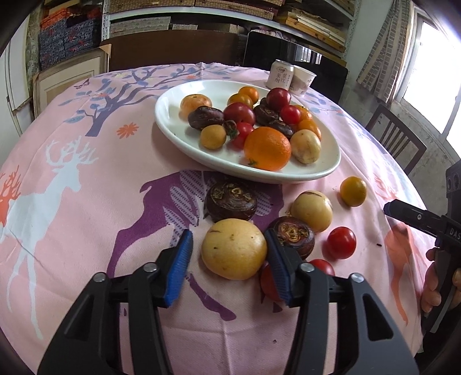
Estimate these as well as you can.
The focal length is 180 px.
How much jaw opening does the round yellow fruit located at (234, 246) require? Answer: ~0.041 meters.
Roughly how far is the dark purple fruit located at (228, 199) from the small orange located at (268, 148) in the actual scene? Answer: ~0.059 meters.
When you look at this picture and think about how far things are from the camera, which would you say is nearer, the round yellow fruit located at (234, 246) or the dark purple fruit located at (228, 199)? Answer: The round yellow fruit.
